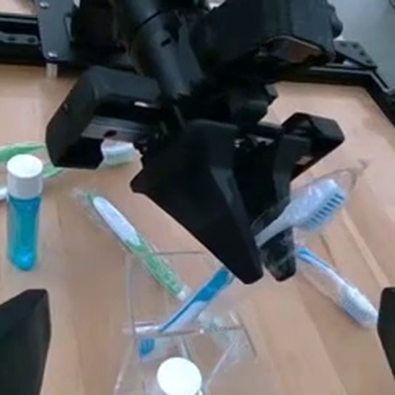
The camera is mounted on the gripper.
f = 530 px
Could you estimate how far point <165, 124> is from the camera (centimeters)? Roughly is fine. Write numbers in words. twenty-six centimetres
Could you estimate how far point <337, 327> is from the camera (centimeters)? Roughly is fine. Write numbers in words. forty-three centimetres
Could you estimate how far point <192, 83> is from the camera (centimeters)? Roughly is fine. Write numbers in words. twenty-seven centimetres
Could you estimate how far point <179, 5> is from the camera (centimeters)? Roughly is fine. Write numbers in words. thirty centimetres
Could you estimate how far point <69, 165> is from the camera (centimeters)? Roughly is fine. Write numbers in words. twenty-six centimetres
